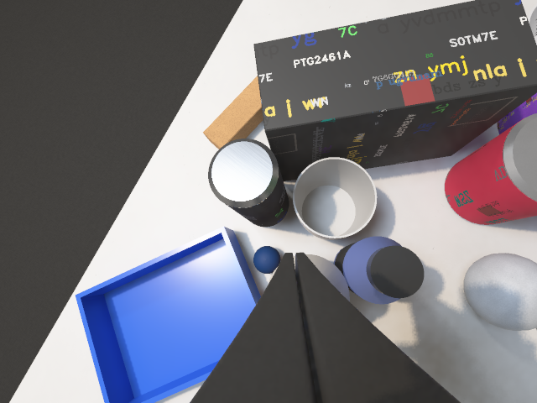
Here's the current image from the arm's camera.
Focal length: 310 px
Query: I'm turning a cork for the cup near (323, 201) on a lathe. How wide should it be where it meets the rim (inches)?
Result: 2.7 in
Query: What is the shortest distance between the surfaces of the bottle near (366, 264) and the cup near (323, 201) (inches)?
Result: 0.3 in
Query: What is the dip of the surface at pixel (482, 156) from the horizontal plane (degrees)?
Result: 89 degrees
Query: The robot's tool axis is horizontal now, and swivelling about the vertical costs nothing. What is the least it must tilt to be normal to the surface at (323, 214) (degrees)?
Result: 90 degrees
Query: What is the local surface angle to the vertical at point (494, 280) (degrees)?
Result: 42 degrees
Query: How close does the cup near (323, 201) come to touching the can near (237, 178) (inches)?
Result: 0.3 in
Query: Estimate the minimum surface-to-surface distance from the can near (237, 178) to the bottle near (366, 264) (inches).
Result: 2.7 in
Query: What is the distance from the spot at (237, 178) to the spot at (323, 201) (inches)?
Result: 5.7 in
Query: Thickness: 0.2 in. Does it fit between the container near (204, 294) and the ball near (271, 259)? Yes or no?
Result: yes
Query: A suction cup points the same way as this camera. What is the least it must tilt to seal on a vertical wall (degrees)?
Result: 77 degrees
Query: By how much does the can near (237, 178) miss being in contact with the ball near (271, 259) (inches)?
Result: 0.8 in
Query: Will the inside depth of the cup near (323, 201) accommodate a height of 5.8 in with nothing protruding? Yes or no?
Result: no
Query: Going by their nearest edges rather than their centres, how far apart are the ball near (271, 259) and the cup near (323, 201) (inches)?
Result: 1.5 in
